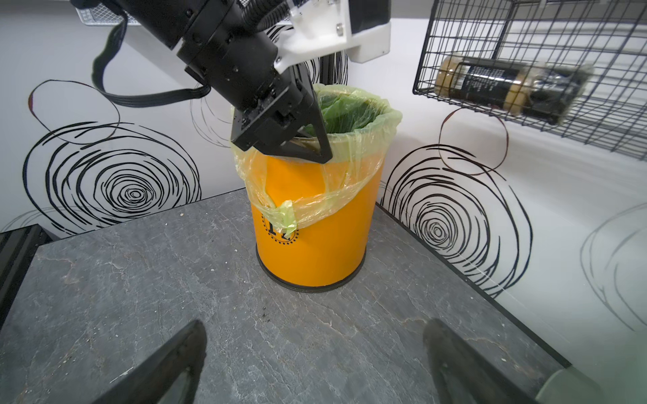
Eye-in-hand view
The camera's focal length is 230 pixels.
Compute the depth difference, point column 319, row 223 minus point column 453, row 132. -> About -12.3 cm
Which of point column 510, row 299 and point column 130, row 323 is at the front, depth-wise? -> Point column 130, row 323
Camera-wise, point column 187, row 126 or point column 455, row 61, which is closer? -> Point column 455, row 61
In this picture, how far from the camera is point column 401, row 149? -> About 54.5 cm
